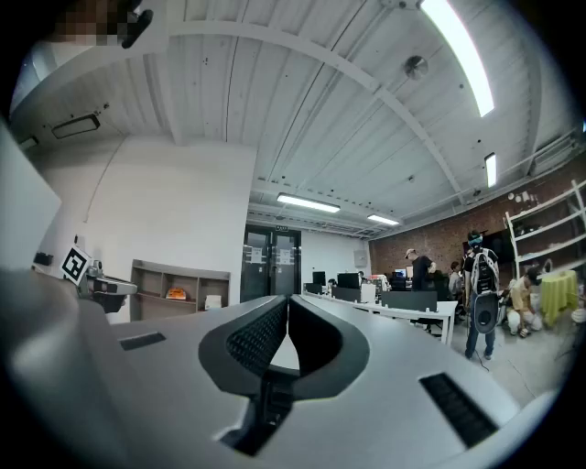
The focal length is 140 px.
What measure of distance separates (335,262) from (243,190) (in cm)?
413.2

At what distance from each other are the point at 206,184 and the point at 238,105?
0.91 meters

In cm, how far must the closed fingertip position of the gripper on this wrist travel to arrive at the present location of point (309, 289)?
402.7

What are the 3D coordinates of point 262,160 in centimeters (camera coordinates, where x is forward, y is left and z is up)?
(192.9, 42.5, 104.6)

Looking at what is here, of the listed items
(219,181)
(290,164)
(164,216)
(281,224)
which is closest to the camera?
(164,216)

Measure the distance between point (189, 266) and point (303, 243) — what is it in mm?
3635

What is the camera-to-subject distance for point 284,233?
443.5 centimetres

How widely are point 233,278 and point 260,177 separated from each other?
1804 millimetres

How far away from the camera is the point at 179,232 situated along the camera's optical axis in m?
1.09

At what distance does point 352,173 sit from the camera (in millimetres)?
2127

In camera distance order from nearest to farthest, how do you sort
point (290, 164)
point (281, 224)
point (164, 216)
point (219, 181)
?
point (164, 216), point (219, 181), point (290, 164), point (281, 224)

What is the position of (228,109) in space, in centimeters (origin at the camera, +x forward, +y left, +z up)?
(112.8, 66.7, 129.8)

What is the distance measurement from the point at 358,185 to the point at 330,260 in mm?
2892

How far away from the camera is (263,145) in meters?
1.66

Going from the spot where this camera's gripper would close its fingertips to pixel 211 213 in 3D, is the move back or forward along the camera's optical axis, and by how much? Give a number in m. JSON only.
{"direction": "forward", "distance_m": 1.145}

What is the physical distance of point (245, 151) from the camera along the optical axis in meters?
1.59

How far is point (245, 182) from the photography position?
1.48 m

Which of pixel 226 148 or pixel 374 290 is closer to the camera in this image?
pixel 226 148

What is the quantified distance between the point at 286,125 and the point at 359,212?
102.02 inches

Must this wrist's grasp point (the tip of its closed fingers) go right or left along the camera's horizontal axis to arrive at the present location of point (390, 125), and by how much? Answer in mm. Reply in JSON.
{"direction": "right", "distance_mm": 1196}

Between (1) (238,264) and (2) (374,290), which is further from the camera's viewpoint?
(2) (374,290)

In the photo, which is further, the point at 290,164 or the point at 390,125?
the point at 290,164

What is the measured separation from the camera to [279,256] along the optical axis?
418.8cm

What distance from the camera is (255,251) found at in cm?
395.8

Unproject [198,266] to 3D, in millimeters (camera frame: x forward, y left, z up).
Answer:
(1087, 827, -319)

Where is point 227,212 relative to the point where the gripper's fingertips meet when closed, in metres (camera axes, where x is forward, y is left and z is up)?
(1.208, 0.626, 0.229)

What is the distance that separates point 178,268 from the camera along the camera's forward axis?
3.233 feet
